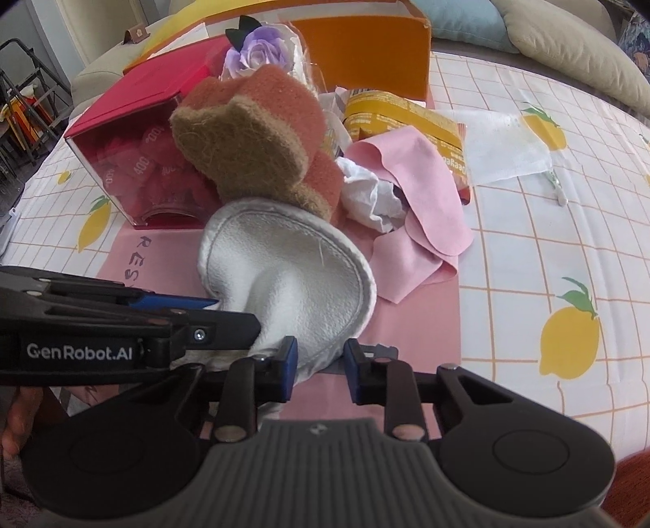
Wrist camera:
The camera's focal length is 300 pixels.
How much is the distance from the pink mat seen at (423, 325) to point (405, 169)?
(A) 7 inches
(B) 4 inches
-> B
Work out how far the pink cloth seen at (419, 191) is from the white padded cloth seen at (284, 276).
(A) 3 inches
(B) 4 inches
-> B
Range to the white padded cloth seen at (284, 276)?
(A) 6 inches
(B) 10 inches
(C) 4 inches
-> A
